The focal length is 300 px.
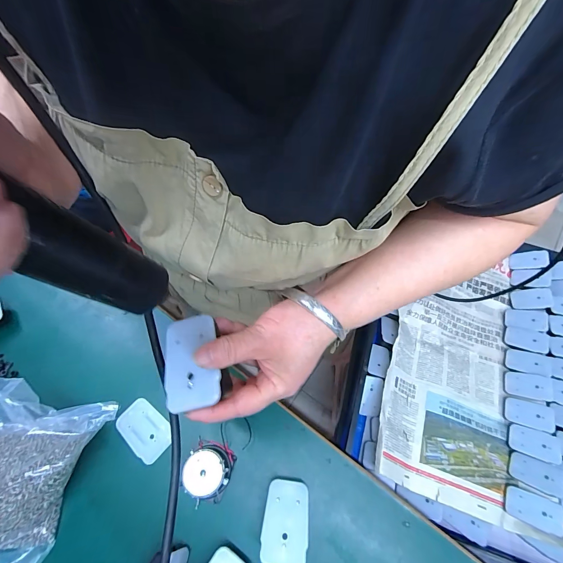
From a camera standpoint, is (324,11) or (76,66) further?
(76,66)

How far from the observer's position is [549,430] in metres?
0.492

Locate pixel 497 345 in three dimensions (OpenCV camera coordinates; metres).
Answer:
(0.435, 0.128, 0.597)

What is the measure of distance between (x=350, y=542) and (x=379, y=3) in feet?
1.435

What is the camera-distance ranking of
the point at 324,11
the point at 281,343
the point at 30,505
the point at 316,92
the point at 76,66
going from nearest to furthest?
the point at 324,11 < the point at 316,92 < the point at 76,66 < the point at 281,343 < the point at 30,505

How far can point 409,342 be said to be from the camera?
0.587 m

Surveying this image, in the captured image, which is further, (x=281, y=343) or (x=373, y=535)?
(x=373, y=535)

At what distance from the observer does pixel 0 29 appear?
0.156m

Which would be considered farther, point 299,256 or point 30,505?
point 30,505

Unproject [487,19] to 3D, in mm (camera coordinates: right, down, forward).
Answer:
(78, -99, 113)

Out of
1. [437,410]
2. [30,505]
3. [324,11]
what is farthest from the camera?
[437,410]

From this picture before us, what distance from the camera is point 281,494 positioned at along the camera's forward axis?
31.8 centimetres

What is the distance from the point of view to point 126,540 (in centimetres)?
32.6

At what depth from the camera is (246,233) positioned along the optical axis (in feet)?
0.643

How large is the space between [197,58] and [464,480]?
0.635 meters

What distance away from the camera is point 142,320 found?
44.0 cm

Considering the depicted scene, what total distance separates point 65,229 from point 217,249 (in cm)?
9.2

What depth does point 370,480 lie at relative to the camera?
0.342m

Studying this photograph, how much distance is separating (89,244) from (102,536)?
0.360 m

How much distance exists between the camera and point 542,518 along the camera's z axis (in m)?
0.434

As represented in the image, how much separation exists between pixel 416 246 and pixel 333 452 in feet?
0.863

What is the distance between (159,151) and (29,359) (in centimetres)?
39.1

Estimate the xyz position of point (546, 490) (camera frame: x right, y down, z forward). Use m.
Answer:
(0.405, 0.320, 0.452)
